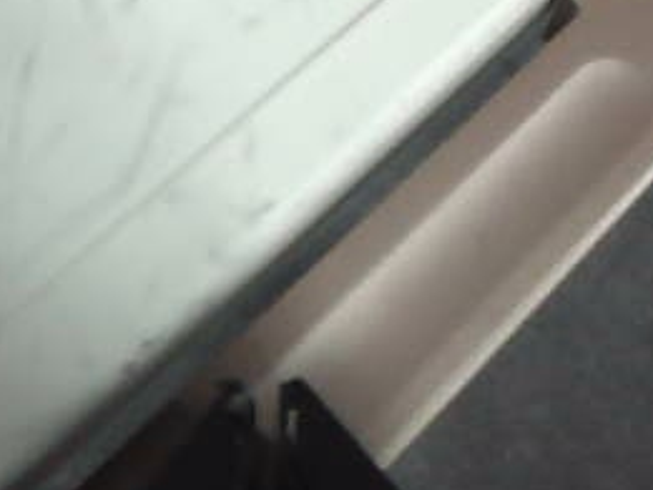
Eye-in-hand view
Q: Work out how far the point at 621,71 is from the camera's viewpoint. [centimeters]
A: The point at 621,71 sits about 15.5 centimeters away.
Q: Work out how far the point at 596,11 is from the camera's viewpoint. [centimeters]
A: The point at 596,11 sits about 15.8 centimeters away.
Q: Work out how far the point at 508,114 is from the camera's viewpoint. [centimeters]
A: The point at 508,114 sits about 15.1 centimeters away.
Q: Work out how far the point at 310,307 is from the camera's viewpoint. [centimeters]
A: The point at 310,307 sits about 13.8 centimeters away.
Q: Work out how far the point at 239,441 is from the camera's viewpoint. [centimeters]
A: The point at 239,441 sits about 10.6 centimeters away.
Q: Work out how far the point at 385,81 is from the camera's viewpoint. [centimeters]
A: The point at 385,81 sits about 13.4 centimeters away.
